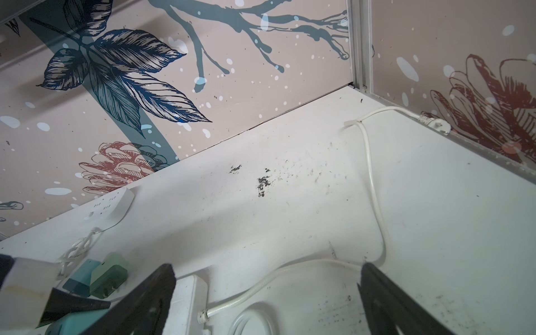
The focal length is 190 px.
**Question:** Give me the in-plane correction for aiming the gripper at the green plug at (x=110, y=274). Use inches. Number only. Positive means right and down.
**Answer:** [-9.1, +6.9]

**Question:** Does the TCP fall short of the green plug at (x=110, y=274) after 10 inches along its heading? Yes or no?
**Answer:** no

